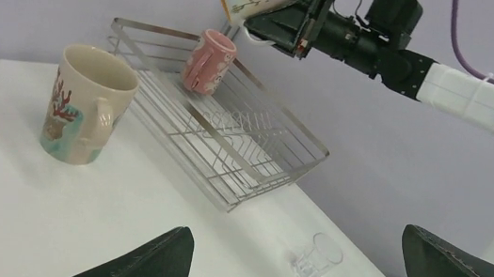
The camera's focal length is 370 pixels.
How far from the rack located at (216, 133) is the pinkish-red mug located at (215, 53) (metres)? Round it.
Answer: ~0.29 metres
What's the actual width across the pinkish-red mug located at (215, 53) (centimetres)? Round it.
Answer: ~8 centimetres
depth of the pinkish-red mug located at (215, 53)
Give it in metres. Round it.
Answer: ~0.79 metres
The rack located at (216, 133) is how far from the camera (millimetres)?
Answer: ~590 millimetres
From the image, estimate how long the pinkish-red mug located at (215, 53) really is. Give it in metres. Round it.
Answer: ~0.14 metres
